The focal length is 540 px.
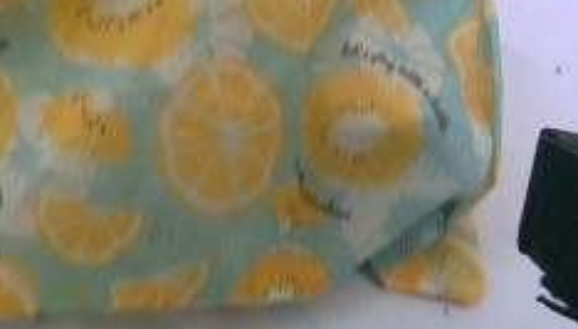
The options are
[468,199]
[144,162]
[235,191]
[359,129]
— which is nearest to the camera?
[144,162]

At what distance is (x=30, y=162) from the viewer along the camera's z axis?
0.492ft

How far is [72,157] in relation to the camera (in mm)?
153

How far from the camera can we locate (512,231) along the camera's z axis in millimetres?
268

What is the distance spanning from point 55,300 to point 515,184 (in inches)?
8.78

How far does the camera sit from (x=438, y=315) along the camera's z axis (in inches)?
9.49

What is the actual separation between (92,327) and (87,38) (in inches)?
4.87

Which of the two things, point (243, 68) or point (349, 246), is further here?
point (349, 246)

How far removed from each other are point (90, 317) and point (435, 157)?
6.12 inches

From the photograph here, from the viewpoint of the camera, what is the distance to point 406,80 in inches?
8.58

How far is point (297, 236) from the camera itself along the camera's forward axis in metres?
0.208

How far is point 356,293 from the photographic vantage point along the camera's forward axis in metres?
0.242

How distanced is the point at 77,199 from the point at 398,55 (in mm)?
137

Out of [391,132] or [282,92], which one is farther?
[391,132]

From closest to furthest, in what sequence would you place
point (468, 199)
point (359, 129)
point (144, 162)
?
point (144, 162)
point (359, 129)
point (468, 199)

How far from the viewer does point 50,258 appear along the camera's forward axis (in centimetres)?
15.2

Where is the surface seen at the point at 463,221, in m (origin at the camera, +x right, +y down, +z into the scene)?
(0.079, 0.025, 0.267)

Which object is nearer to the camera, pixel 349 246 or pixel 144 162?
pixel 144 162

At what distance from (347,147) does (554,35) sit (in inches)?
8.50

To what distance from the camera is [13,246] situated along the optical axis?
146mm

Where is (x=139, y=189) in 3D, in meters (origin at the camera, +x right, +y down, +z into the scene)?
(-0.047, 0.008, 0.165)

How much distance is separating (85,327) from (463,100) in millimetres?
181

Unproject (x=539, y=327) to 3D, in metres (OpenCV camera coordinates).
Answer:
(0.100, 0.066, 0.243)
